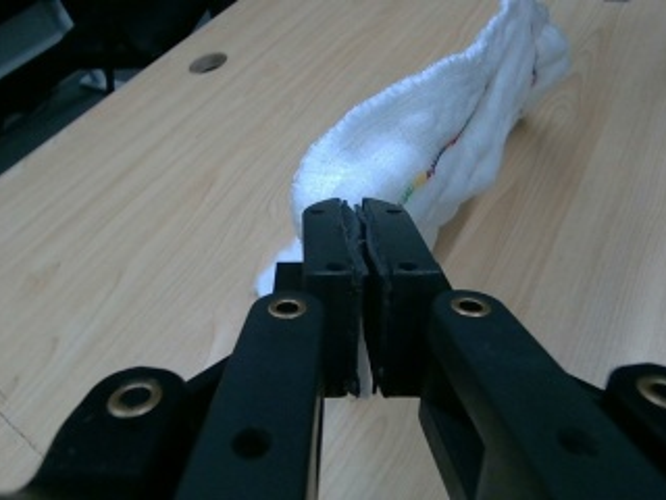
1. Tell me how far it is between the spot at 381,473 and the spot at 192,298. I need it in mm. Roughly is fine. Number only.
171
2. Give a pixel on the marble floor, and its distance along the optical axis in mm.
not in this picture
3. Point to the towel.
431,136
